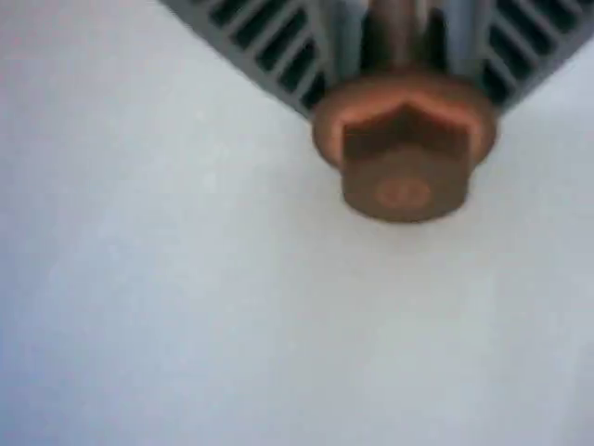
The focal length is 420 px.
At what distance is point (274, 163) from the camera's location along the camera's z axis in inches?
4.90

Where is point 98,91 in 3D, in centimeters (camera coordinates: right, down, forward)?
(-5.5, -3.7, 11.7)

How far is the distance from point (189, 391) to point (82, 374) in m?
0.04

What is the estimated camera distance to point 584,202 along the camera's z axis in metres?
0.13

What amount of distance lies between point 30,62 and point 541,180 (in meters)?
0.15

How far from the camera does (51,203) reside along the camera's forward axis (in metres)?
0.13

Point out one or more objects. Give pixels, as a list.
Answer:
- bolt (404, 153)

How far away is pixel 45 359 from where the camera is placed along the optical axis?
0.512 ft

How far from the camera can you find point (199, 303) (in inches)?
5.69

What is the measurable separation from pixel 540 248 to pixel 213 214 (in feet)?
0.34

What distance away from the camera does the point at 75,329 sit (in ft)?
0.49

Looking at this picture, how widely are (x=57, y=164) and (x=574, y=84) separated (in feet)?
0.49

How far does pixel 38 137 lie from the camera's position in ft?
0.40

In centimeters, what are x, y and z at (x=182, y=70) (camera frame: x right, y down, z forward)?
(-3.1, -4.2, 11.4)

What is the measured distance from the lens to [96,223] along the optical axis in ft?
0.44
